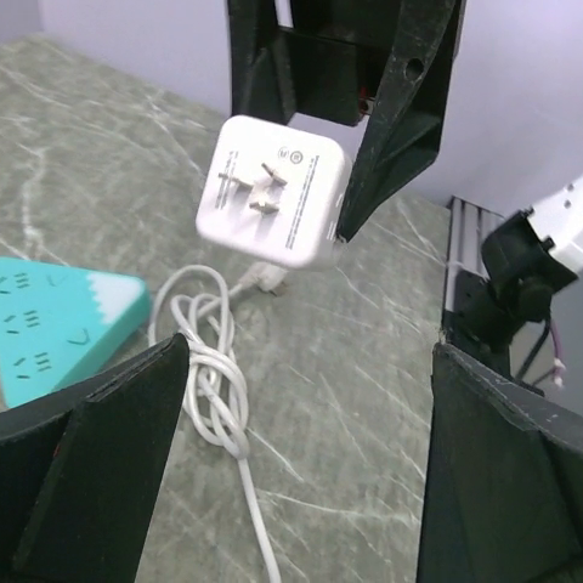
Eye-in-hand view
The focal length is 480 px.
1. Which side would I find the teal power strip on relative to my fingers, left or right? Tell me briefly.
Looks like left.
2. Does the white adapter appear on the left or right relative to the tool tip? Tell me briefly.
Confirmed: left.
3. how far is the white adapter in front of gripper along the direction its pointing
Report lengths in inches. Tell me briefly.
3.1 in more.
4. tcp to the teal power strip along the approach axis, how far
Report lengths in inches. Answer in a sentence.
I'd say 5.3 in.
